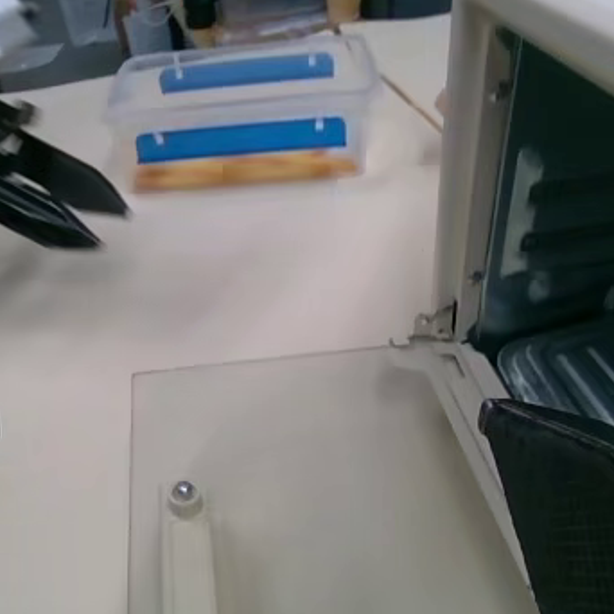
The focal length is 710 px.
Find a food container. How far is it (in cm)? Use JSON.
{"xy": [252, 114], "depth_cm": 48.5}
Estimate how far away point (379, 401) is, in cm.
33.5
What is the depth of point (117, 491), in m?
0.317
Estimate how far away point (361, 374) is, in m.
0.352
